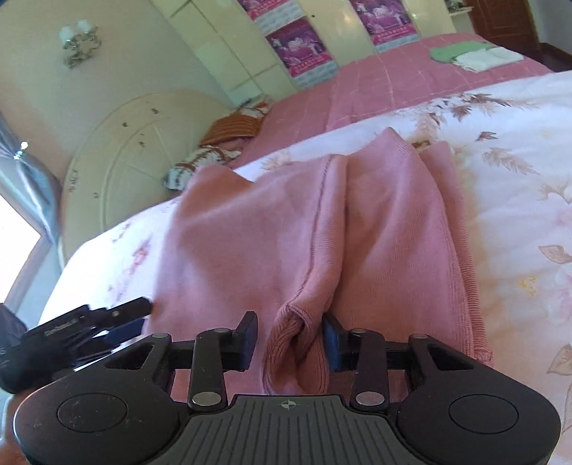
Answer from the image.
(1) How much larger is the depth of the pink blanket at pixel (382, 84) than that of pixel (456, 290)? (Unit: cm) Format: JSON
Solution: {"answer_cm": 93.0}
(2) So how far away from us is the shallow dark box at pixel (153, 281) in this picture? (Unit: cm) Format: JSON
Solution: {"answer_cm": null}
(3) Find any garment. Give the pixel, then the depth in cm. Format: JSON
Solution: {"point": [251, 233], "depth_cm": 20.2}
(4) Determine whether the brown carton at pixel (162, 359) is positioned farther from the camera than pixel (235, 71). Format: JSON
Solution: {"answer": null}
(5) is there a cream headboard here
Format: JSON
Solution: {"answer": true}
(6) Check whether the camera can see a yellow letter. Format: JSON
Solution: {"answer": false}
